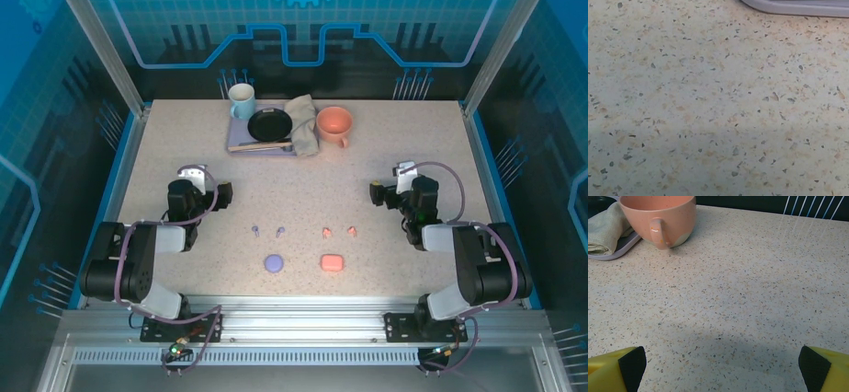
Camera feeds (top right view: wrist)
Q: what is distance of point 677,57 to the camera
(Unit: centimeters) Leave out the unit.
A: 20.6
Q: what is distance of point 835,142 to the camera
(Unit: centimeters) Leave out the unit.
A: 18.1
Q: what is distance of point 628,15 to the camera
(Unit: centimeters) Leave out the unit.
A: 22.4
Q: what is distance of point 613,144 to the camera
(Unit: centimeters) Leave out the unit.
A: 17.3
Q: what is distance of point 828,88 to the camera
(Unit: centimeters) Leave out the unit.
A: 20.1
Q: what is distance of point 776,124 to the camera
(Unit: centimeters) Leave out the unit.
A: 18.5
